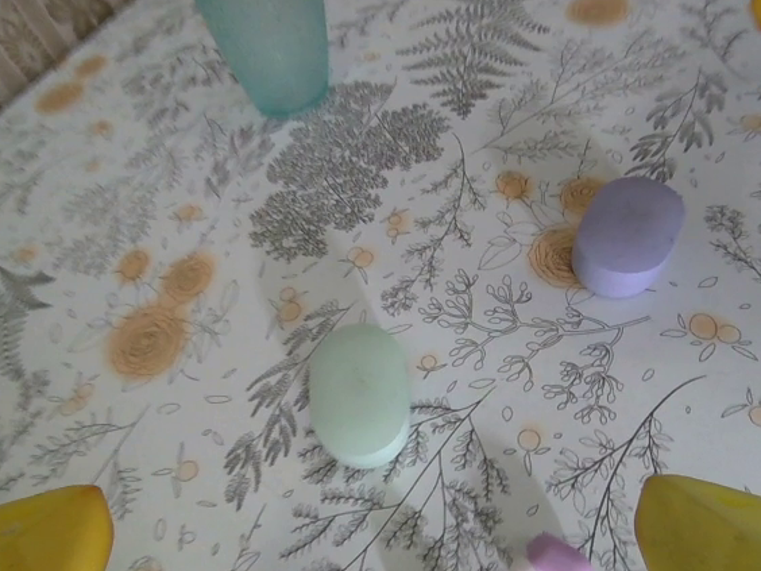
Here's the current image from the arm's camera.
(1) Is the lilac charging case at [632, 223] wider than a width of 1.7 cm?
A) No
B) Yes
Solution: B)
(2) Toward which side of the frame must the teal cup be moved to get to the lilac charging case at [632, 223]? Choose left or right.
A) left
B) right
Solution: B)
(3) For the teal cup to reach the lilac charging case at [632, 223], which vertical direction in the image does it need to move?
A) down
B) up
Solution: A)
